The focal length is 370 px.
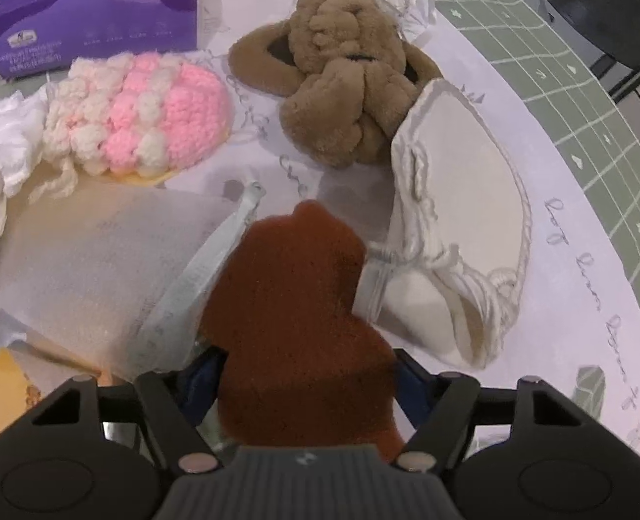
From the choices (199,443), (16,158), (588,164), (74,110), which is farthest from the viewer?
(588,164)

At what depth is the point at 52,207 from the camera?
0.14 meters

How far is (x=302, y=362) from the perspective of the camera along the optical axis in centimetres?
11.9

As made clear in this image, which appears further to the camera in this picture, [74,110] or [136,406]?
[74,110]

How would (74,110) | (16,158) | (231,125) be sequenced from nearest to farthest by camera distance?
(16,158)
(74,110)
(231,125)

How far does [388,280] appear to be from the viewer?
5.27 inches

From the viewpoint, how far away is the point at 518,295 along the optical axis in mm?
202

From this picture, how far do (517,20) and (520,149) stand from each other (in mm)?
232

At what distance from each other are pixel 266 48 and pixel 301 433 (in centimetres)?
21.5

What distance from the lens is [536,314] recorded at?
210 millimetres

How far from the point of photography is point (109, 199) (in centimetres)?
16.2

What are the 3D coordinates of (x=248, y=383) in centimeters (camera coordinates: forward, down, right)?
(11.3, 4.0, -2.3)

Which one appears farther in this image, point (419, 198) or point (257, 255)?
point (419, 198)

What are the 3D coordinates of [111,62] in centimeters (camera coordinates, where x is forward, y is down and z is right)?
(15.8, -10.9, -11.3)

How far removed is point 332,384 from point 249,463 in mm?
66

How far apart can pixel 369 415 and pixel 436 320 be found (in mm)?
77

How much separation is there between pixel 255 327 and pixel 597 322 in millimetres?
258

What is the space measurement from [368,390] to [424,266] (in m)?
0.06

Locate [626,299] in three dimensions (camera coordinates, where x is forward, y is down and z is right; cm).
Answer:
(23.9, 3.2, 26.8)

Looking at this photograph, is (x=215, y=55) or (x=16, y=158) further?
(x=215, y=55)

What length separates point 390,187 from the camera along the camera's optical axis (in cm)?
20.9

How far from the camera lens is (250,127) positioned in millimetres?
202

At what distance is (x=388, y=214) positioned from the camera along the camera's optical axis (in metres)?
0.20
